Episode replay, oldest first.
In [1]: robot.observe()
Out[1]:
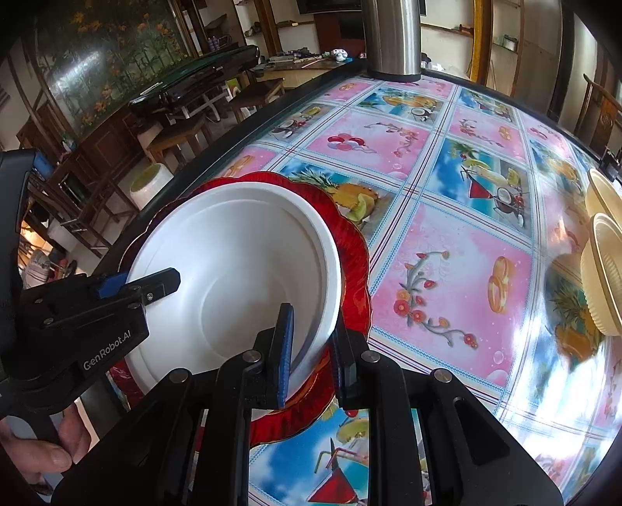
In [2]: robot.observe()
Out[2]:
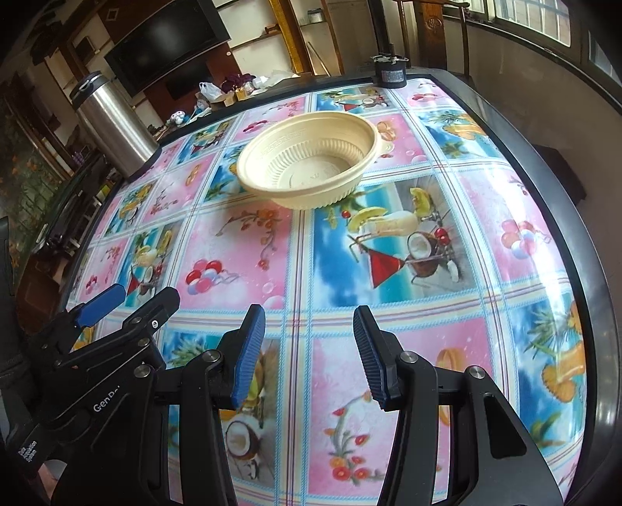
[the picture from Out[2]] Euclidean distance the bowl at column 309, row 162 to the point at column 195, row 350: 231mm
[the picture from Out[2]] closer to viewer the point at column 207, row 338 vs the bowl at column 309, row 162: The point at column 207, row 338
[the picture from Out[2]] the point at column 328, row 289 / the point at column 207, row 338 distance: 111mm
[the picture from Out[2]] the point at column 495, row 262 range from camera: 145mm
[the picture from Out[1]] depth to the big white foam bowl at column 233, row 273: 179mm
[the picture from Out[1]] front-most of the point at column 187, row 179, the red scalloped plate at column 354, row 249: The red scalloped plate at column 354, row 249
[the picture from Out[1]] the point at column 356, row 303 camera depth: 120mm
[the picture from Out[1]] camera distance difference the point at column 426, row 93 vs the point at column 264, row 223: 181mm
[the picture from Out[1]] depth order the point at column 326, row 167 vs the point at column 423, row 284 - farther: The point at column 326, row 167
